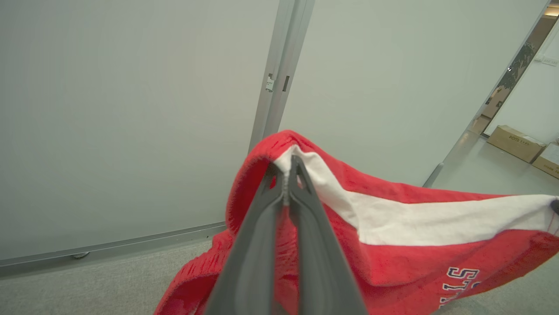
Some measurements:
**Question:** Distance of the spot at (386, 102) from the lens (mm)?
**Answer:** approximately 597 mm

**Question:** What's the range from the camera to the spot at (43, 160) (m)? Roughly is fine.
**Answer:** approximately 0.27 m

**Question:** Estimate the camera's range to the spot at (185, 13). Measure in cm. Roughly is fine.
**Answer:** approximately 27 cm

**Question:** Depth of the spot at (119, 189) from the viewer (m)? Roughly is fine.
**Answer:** approximately 0.34 m

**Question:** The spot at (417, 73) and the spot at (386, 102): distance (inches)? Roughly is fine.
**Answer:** approximately 5 in

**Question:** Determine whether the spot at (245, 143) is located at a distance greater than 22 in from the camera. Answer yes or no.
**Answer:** no

